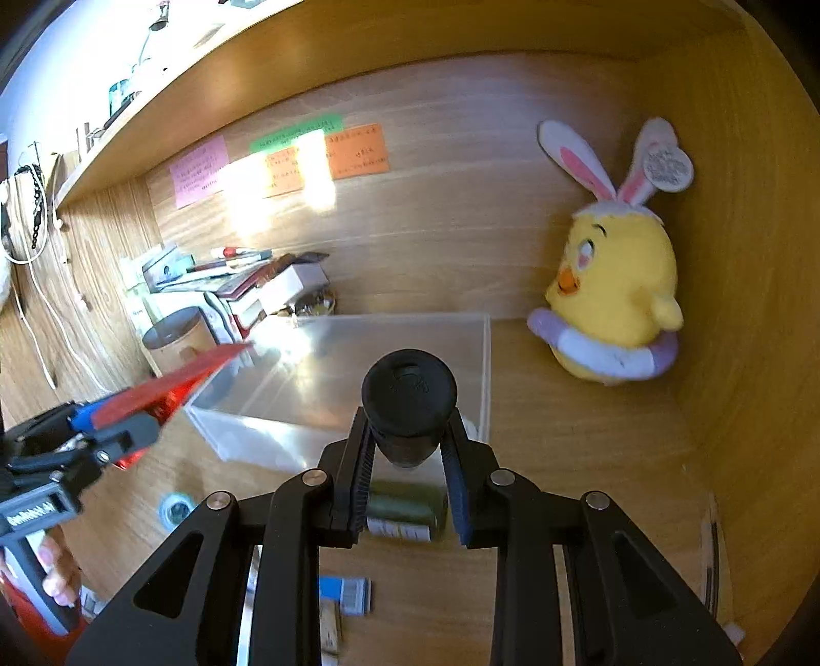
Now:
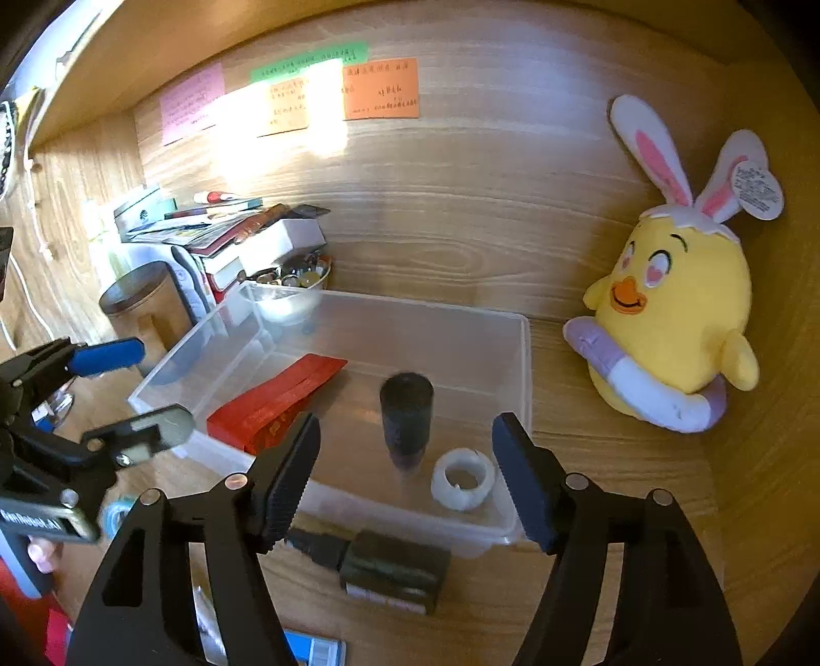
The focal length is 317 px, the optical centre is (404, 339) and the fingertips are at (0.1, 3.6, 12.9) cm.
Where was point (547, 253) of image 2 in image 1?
[505, 264]
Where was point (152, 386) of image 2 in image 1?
[195, 411]
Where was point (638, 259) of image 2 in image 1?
[571, 252]
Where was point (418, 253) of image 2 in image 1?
[403, 281]
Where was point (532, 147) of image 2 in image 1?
[480, 179]
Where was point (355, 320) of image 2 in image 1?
[359, 338]
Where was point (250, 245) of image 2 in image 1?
[268, 289]
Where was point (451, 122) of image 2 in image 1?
[414, 170]
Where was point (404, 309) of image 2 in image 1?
[394, 323]
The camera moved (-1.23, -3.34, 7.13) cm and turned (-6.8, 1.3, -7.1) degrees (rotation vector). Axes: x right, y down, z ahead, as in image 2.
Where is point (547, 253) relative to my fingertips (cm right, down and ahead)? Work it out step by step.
Same point in image 1: (505, 264)
Lens distortion: too large to triangulate
Depth by eye ≈ 29.6 cm
Right of the camera ≈ 14.8 cm
Down from the camera ≈ -8.9 cm
Offset = (right, down, depth) - fingertips = (14.8, -8.9, 29.6) - (0.1, 3.6, 12.9) = (14.7, -12.5, 16.7) cm
Between the fingers? no
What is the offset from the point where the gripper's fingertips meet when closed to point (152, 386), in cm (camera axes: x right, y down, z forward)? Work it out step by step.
Same point in image 1: (195, 411)
Lens distortion: too large to triangulate
Depth by eye ≈ 17.9 cm
Right of the camera ≈ -18.8 cm
Down from the camera ≈ 3.5 cm
Offset = (right, down, depth) - fingertips = (-18.8, 3.5, 17.9) - (0.1, 3.6, 12.9) = (-18.9, -0.1, 5.0) cm
Between the fingers? no
